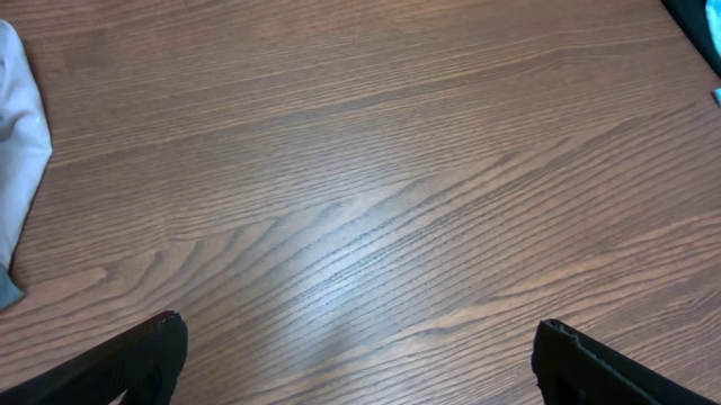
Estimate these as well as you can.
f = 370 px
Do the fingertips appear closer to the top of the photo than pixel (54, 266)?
no

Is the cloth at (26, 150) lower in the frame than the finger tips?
no

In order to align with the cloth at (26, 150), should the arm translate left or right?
left

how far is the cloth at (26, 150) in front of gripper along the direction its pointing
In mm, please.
~192 millimeters

